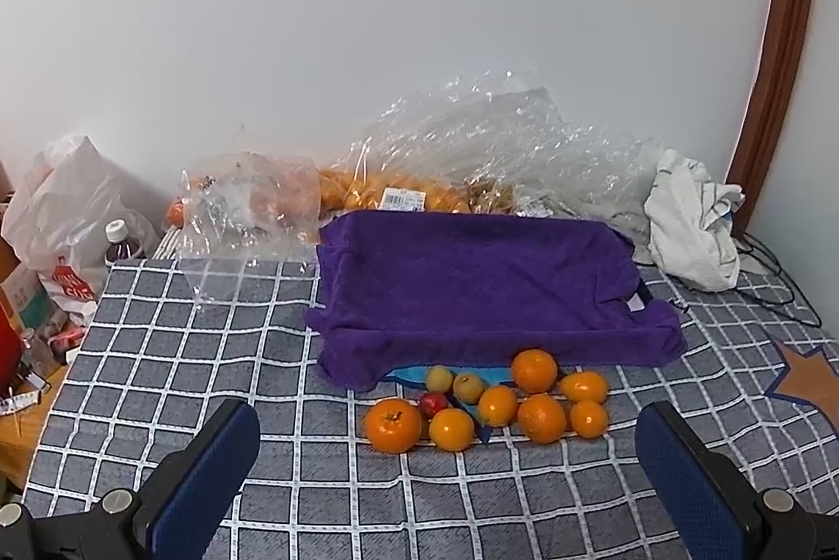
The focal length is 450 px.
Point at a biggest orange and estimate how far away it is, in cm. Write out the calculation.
Location: (392, 425)
Edges: (377, 401), (411, 448)
Span in the image = sqrt((411 - 377)**2 + (448 - 401)**2) = 58 px
True span ~ 4.3 cm
Distance = focal length * true span / span in the image = 450 * 4.3 / 58 = 33.4 cm
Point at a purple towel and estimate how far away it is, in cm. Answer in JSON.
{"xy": [486, 280], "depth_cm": 50.0}
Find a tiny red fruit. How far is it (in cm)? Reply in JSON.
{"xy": [432, 403], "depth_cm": 34.7}
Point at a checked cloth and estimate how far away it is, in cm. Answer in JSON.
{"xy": [427, 544], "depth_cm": 26.3}
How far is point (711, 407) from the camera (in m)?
0.377
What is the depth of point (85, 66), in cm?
47.4
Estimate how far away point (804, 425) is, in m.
0.344
